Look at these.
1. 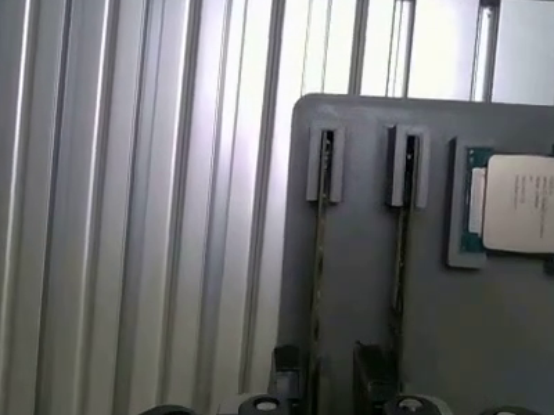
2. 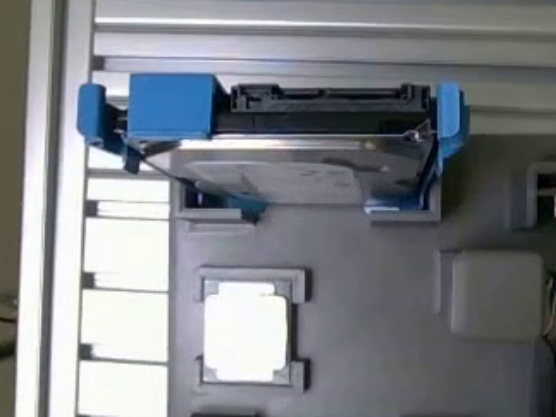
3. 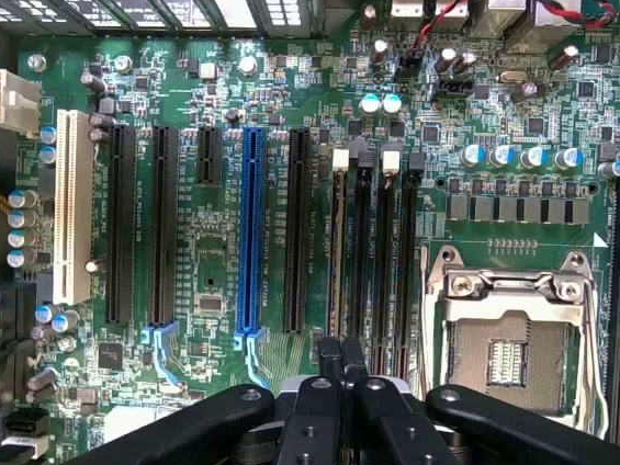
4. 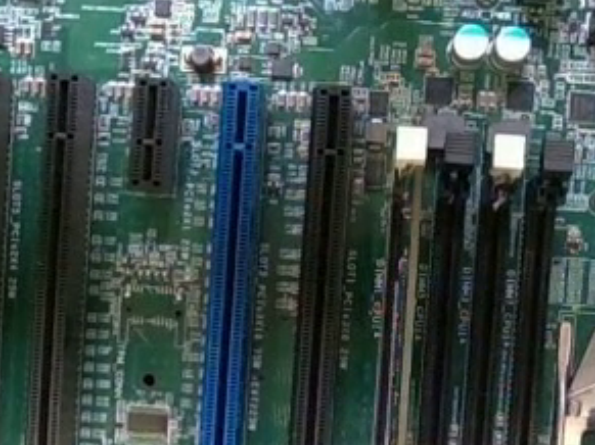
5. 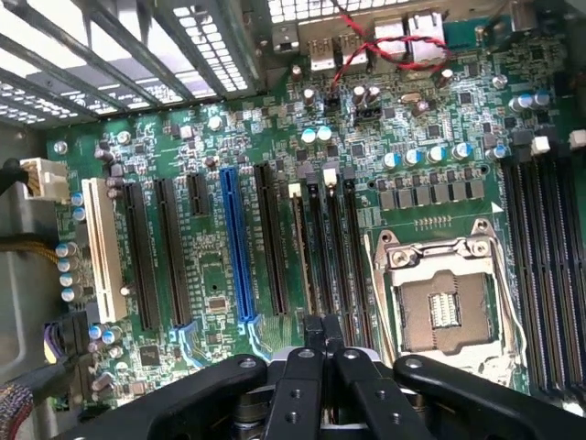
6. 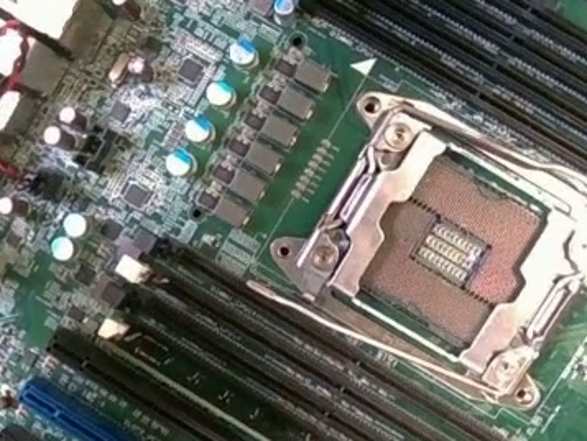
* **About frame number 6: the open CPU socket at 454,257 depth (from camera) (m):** 0.216
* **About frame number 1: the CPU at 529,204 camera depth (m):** 0.234
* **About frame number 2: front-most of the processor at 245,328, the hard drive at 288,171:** hard drive
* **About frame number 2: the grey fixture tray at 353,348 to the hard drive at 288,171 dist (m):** 0.133
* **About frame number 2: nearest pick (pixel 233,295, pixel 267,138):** pixel 267,138
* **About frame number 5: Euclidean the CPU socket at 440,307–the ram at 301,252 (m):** 0.088
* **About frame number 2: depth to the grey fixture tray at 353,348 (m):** 0.345
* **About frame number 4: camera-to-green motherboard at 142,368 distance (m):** 0.190
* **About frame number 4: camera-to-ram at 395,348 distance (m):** 0.183
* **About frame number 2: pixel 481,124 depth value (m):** 0.353
